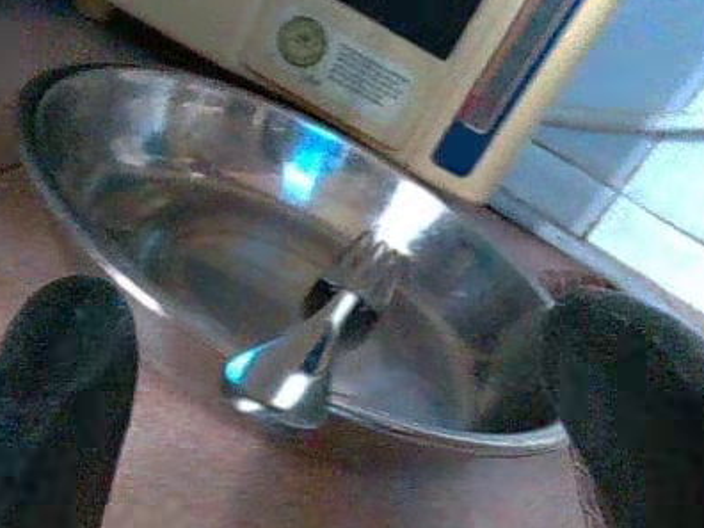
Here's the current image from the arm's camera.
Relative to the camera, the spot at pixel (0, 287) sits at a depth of 15.1 cm.
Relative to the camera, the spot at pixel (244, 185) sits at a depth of 22.8 cm.
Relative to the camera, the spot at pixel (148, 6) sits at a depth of 28.8 cm.
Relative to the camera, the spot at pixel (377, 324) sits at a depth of 22.3 cm.
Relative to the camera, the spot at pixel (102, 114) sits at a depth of 19.1 cm.
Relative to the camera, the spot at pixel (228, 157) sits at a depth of 22.5 cm.
